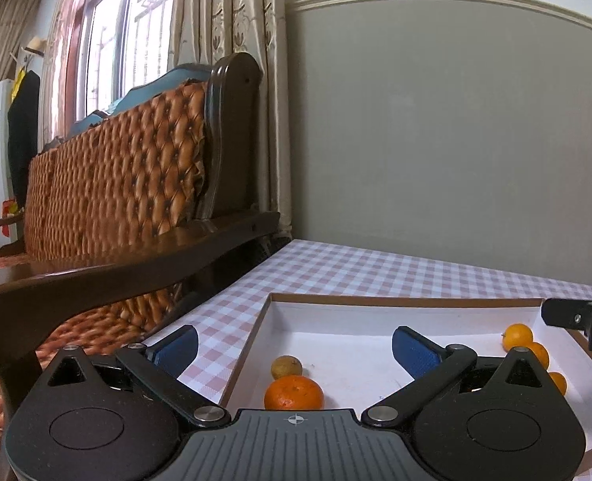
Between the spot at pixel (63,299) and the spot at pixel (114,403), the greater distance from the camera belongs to the spot at pixel (63,299).
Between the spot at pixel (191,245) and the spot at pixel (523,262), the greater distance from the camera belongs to the spot at pixel (523,262).
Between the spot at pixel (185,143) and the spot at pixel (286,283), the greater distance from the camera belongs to the spot at pixel (185,143).
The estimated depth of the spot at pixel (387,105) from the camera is 0.506 meters.
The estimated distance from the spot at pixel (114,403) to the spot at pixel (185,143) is 0.524 meters.
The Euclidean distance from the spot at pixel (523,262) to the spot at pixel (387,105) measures 0.402 meters.
